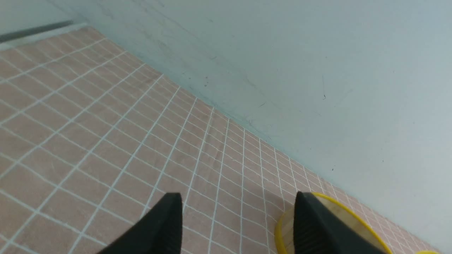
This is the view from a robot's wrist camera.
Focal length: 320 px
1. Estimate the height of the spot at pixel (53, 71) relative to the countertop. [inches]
0.0 in
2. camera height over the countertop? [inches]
11.1 in
